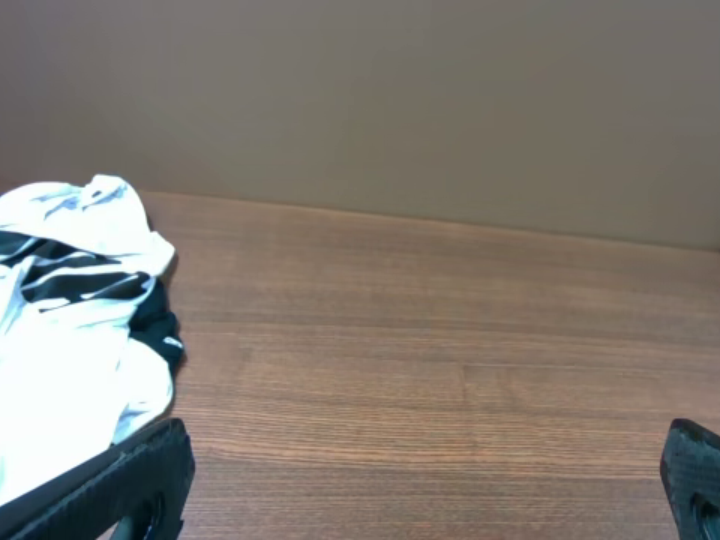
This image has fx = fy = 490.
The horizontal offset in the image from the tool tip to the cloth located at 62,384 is 22.7 cm left.
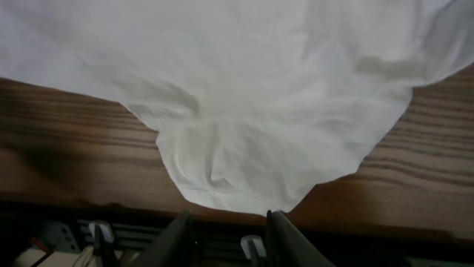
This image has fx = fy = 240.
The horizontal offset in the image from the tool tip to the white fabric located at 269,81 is 3.0 cm right.
